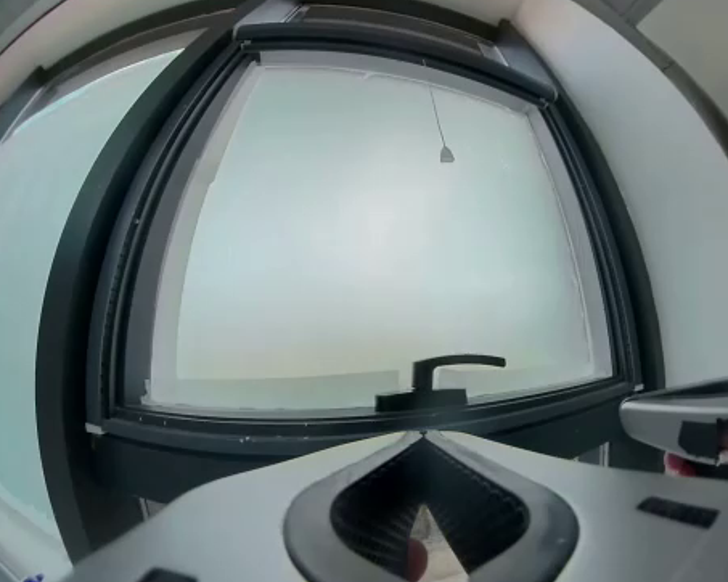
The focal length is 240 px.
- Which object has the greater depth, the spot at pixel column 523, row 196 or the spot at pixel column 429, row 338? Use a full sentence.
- Between the spot at pixel column 523, row 196 and the spot at pixel column 429, row 338, the object deeper in the scene is the spot at pixel column 523, row 196.
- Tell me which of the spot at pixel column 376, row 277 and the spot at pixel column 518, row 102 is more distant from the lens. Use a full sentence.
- Ranking the spot at pixel column 376, row 277 and the spot at pixel column 518, row 102 by depth, the farther comes out as the spot at pixel column 518, row 102.
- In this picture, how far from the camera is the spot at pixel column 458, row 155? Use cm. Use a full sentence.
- The camera is separated from the spot at pixel column 458, row 155 by 45.7 cm.
